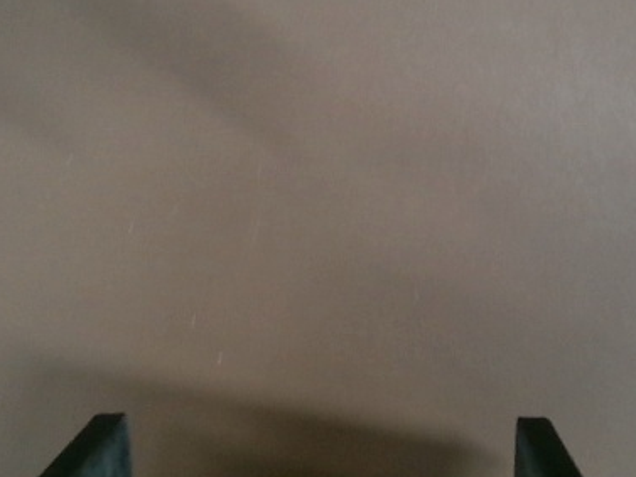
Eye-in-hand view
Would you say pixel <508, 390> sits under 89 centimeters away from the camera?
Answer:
Yes.
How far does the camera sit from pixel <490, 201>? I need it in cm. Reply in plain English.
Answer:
The distance from the camera to pixel <490, 201> comes out to 31.3 centimeters.
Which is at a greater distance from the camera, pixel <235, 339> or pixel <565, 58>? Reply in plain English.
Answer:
Of the two, pixel <235, 339> and pixel <565, 58>, the farther is pixel <235, 339>.
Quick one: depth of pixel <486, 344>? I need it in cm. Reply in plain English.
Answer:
The camera is separated from pixel <486, 344> by 34.7 centimeters.
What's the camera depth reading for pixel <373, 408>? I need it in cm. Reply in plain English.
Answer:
Judging by eye, pixel <373, 408> is 36.6 centimeters from the camera.
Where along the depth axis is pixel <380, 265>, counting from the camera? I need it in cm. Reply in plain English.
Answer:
The distance from the camera to pixel <380, 265> is 32.9 centimeters.
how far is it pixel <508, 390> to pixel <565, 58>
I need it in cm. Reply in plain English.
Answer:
The real-world distance between pixel <508, 390> and pixel <565, 58> is approximately 18.2 centimeters.
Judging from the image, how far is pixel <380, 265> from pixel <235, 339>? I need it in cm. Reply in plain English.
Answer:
The straight-line distance between pixel <380, 265> and pixel <235, 339> is 8.6 centimeters.
